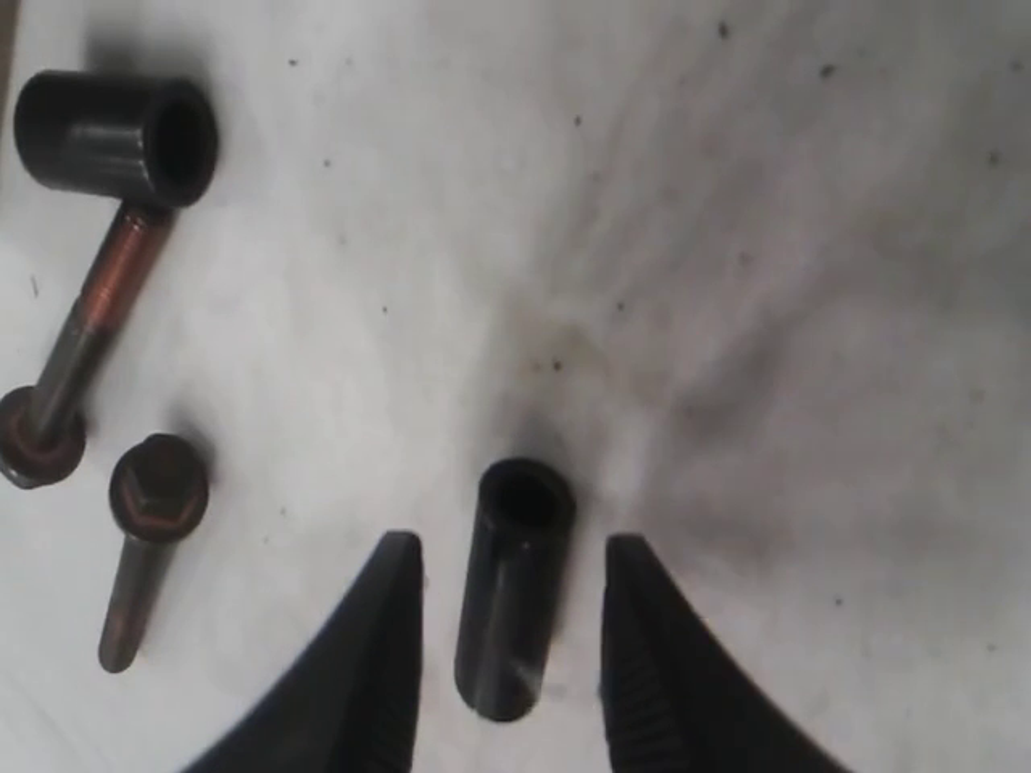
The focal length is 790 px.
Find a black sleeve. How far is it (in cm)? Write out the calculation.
Position in the image: (513, 590)
Endpoints: (466, 583), (557, 596)
Span in pixels = sqrt((557 - 466)^2 + (596 - 583)^2) = 92 px
True span: about 1.6 cm
Distance from the camera = focal length * true span / span in pixels = 790 * 1.6 / 92 = 13.7 cm
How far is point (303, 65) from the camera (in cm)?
12.5
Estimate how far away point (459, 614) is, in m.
0.161
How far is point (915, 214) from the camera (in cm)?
9.9
